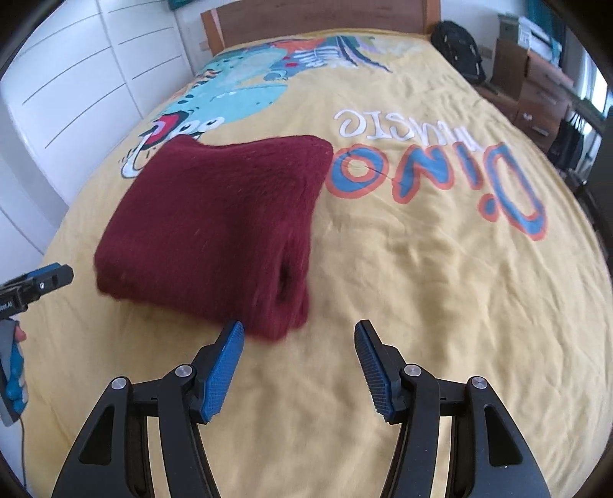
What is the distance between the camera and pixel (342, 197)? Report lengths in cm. Looks like 25.7 cm.
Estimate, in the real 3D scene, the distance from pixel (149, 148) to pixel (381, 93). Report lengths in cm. My estimate is 60.1 cm.
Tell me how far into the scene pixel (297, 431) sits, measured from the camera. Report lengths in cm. I'd say 14.7 cm.
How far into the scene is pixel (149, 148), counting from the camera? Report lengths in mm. The depth is 472 mm.
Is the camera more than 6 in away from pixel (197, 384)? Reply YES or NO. NO
